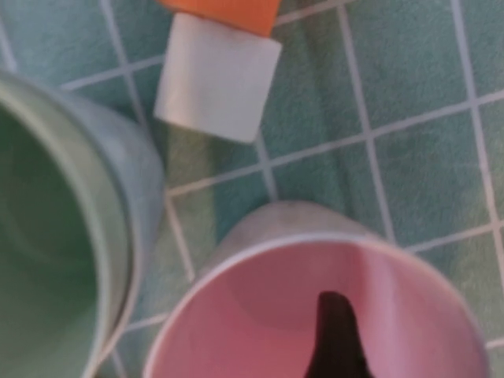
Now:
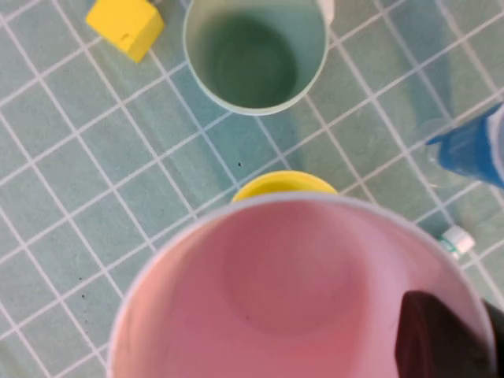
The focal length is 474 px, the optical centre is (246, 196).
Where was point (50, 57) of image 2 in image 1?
out of view
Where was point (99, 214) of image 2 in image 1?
out of view
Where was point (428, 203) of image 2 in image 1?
out of view
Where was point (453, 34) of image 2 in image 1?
[478, 172]
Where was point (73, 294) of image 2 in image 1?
out of view
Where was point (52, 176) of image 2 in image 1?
out of view
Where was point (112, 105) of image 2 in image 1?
out of view
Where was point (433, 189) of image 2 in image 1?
out of view
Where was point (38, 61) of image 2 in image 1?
out of view
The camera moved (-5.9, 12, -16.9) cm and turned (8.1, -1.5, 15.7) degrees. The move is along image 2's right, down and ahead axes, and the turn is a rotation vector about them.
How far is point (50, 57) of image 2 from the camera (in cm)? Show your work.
Same point in image 1: out of view, so can't triangulate
Depth by eye ≈ 37.9 cm
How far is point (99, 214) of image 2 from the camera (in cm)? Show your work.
Same point in image 1: out of view, so can't triangulate
Depth by eye ≈ 38.5 cm
